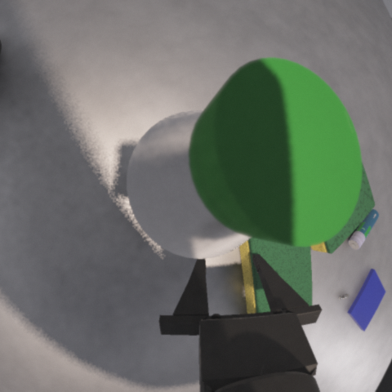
You point straight at the tile at (366, 300) after moving 23.4 cm right and 12.7 cm down.
The planar move that aligns the end effector with the sponge at (283, 263) is 5.2 cm right and 1.4 cm down.
Compared with the fingertips, the battery sits off to the side by 19.2 cm right.
